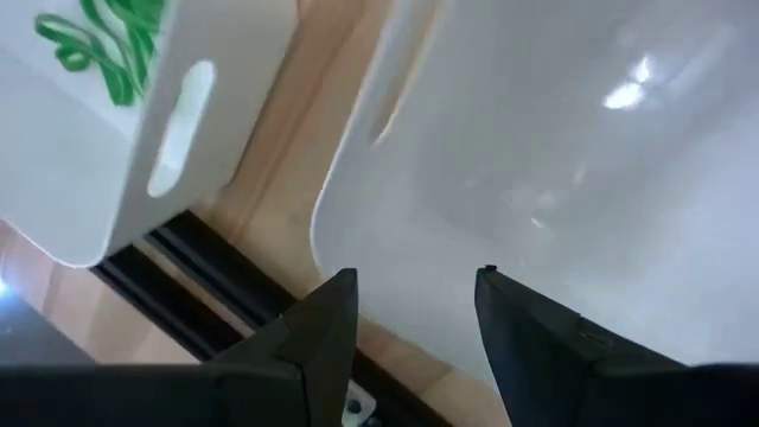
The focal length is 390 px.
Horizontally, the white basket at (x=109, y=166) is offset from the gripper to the left.
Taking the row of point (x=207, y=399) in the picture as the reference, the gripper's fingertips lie above it.
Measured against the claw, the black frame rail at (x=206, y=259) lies left.
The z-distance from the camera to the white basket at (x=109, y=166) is 230mm.
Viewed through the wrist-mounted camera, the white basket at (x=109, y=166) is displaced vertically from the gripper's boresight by 6mm up.
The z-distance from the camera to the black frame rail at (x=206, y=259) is 220mm.
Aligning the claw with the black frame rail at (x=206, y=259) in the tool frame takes 111mm left and 42mm down.
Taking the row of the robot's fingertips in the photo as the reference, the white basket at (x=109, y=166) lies above it.
